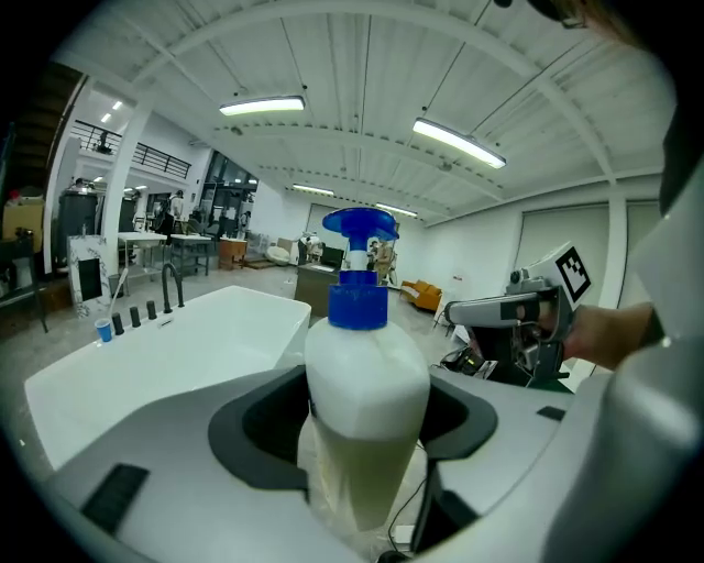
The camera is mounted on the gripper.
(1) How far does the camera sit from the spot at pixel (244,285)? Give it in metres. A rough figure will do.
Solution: 2.8 meters
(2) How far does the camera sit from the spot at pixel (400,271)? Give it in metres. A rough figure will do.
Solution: 5.6 meters
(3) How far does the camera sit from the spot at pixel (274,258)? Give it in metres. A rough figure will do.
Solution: 5.1 meters
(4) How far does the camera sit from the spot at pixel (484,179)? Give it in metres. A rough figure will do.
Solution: 2.1 meters
